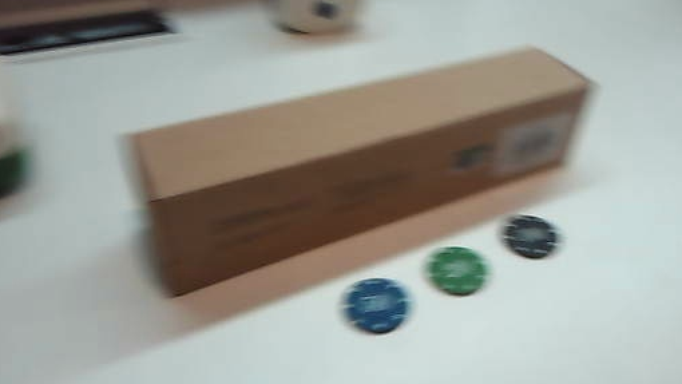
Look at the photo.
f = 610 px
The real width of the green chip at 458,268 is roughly 3.8 cm.
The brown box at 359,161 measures 8.7 cm across.
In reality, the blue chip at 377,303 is 3.8 cm wide.
